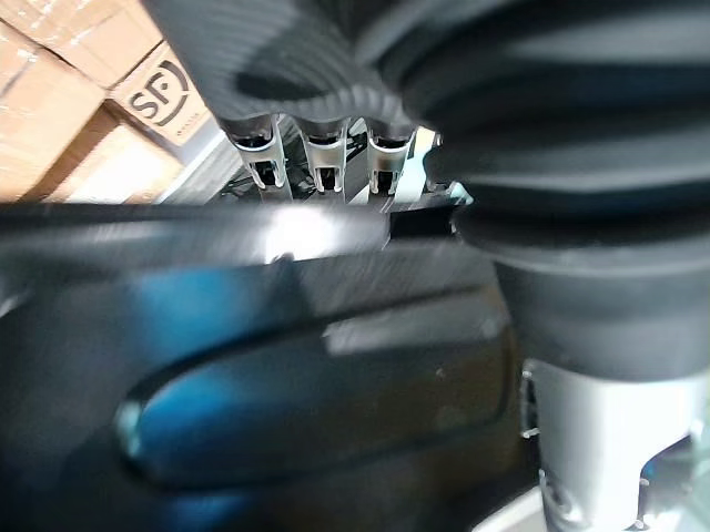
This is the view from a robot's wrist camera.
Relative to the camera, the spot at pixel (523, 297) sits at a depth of 70mm.
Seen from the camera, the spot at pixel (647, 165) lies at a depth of 44mm.
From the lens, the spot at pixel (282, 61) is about 70mm away.
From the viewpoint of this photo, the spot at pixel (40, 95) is 319mm away.
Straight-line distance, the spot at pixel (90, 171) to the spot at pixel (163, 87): 147mm.
